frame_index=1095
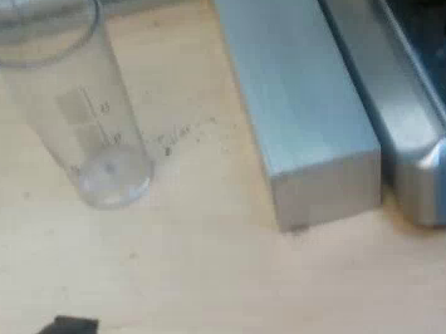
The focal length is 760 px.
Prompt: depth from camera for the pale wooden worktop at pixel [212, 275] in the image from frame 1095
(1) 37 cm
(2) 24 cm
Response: 1

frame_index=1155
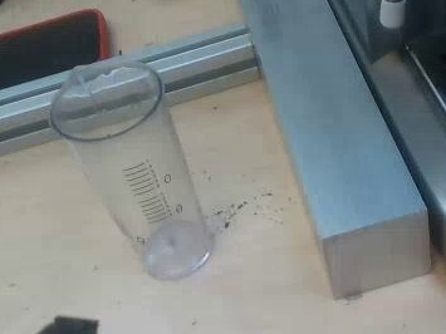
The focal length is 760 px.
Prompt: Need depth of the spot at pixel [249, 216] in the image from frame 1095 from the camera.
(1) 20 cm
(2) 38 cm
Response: 2

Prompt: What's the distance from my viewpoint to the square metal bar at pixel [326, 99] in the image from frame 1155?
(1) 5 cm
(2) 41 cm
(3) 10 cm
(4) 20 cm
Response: 2

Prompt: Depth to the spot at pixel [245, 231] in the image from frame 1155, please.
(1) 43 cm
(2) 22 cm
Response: 1

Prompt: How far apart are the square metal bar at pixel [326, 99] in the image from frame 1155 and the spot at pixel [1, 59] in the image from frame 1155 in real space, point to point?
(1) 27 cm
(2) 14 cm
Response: 1

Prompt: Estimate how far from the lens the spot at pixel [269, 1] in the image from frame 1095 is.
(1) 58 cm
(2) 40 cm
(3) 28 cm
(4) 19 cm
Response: 2

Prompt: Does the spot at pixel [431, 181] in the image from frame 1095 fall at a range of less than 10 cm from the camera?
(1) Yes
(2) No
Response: 2

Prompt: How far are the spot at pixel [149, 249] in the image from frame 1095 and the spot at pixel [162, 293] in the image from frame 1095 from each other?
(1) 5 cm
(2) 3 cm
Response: 2

